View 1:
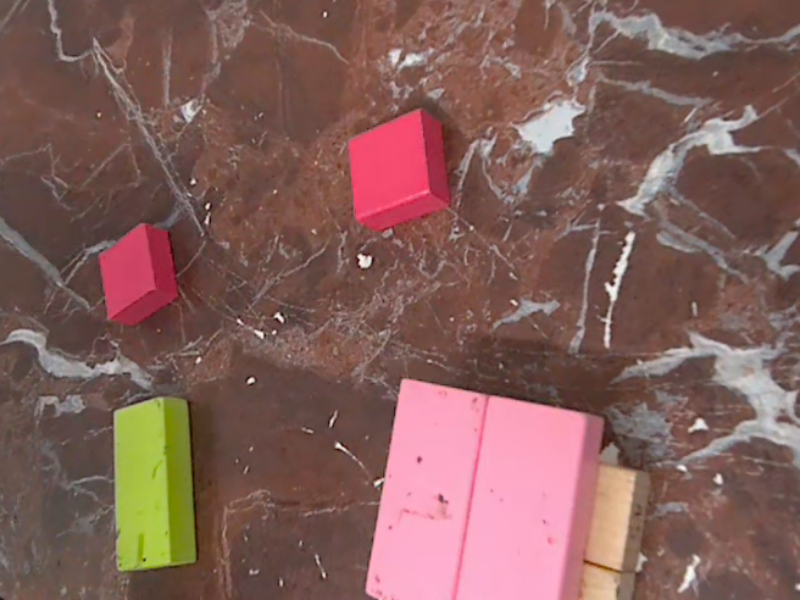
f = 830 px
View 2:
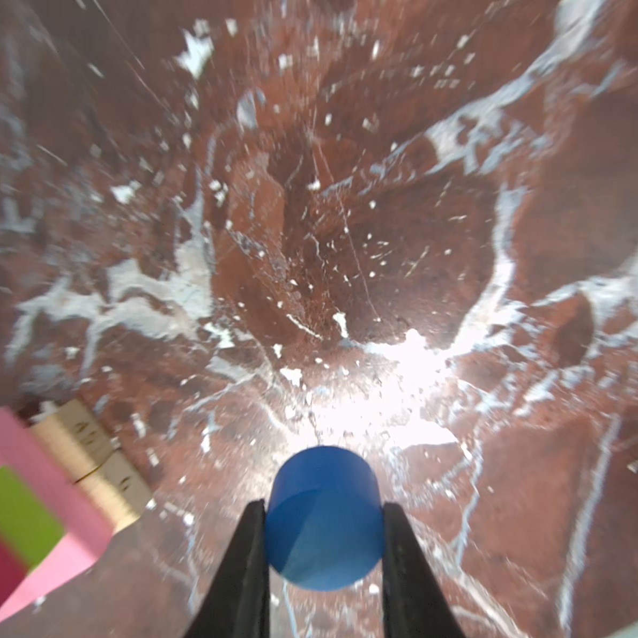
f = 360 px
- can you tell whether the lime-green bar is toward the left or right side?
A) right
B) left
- B) left
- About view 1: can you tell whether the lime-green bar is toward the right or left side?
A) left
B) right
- A) left
